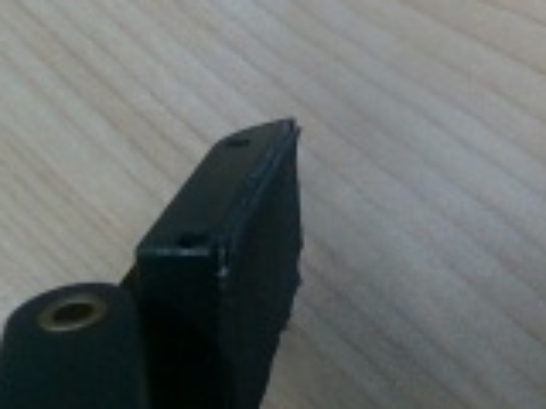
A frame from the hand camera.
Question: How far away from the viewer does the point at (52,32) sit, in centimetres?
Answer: The depth is 13.9 cm.

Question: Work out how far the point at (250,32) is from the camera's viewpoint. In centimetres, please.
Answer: That's 13.7 cm.

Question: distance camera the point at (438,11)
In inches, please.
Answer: 5.4 in or so.

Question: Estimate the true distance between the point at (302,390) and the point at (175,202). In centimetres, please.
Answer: Close to 4.3 cm.

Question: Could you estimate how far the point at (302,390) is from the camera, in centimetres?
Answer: It's 11.0 cm away.

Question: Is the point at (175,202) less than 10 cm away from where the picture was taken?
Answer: yes

